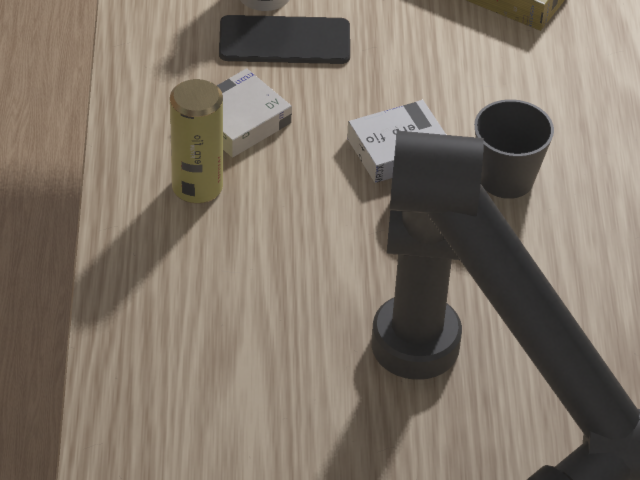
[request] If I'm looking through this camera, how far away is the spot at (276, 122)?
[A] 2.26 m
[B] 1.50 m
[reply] [A]
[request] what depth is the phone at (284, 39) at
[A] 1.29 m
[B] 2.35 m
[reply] [B]
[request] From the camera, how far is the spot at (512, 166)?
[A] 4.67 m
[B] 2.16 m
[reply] [B]
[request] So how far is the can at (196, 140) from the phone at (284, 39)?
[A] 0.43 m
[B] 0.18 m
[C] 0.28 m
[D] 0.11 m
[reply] [C]
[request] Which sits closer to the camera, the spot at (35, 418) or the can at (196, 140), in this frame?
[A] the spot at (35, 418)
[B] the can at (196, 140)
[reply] [B]
